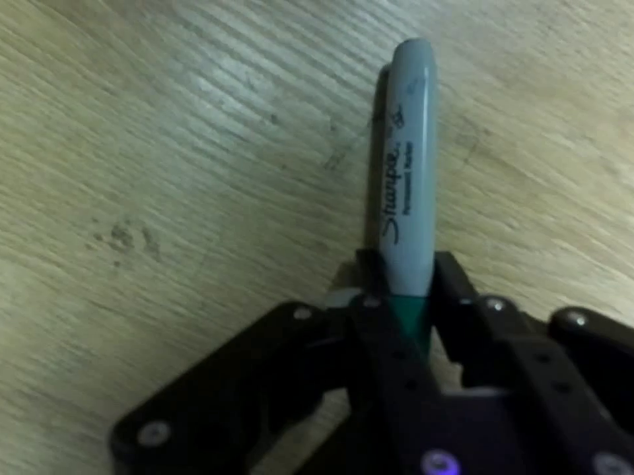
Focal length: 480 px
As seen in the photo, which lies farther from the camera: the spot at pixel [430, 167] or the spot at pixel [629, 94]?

spot at pixel [629, 94]

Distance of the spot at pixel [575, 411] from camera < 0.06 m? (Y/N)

N

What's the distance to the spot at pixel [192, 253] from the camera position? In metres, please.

0.176

